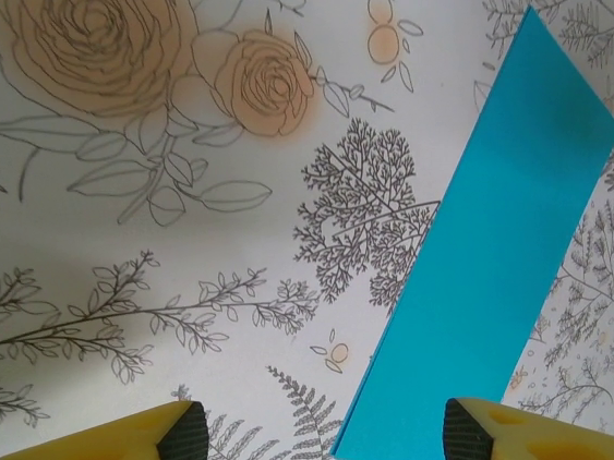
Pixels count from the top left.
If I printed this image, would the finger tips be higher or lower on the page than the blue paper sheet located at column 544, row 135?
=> In the image, the finger tips appear lower than the blue paper sheet located at column 544, row 135.
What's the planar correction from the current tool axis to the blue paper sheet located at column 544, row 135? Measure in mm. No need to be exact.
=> 100 millimeters to the right and 40 millimeters up, then it's aligned.
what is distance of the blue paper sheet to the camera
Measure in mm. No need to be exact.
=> Close to 189 millimeters.
